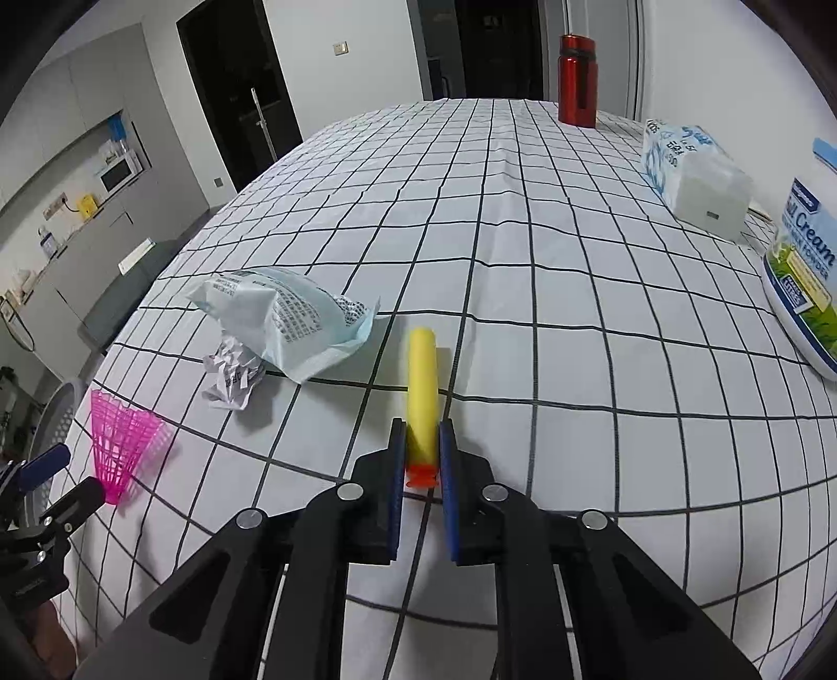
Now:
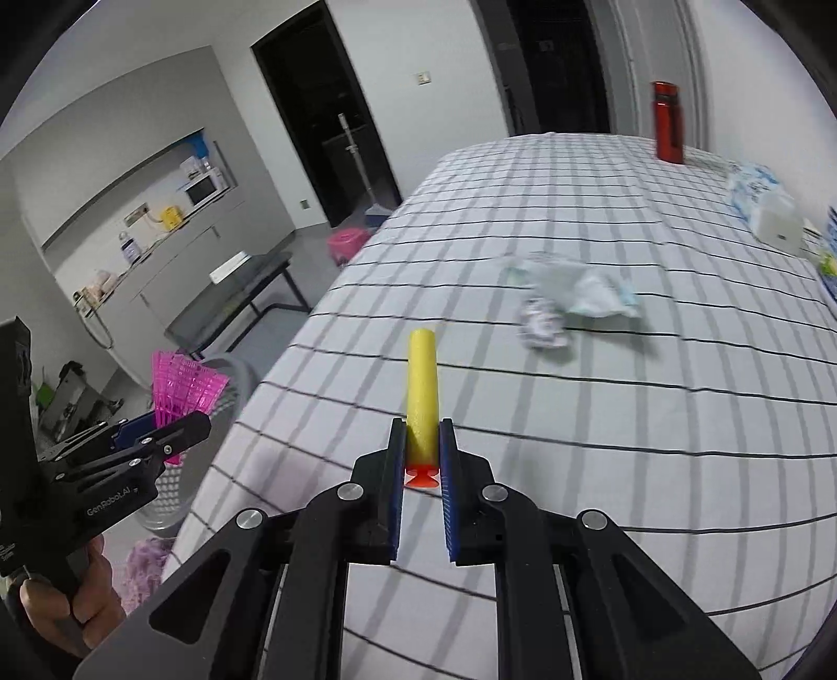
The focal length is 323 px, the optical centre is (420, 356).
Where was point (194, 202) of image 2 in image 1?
[109, 187]
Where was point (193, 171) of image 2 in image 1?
[110, 155]
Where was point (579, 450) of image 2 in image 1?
hidden
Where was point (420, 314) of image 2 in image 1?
[169, 345]
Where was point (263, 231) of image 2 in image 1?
[177, 213]
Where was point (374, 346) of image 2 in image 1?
[131, 384]
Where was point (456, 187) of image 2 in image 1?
[295, 168]
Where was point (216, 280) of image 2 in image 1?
[123, 271]
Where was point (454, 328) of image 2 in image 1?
[183, 367]
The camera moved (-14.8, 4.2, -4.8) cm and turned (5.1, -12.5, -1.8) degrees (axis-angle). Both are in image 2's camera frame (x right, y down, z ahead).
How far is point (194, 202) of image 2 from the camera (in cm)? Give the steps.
Same point in image 1: (109, 187)
Lens distortion: too large to triangulate
Depth by eye ≈ 189.7 cm
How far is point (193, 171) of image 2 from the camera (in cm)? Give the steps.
Same point in image 1: (110, 155)
Lens distortion: too large to triangulate
Depth by eye ≈ 189.7 cm
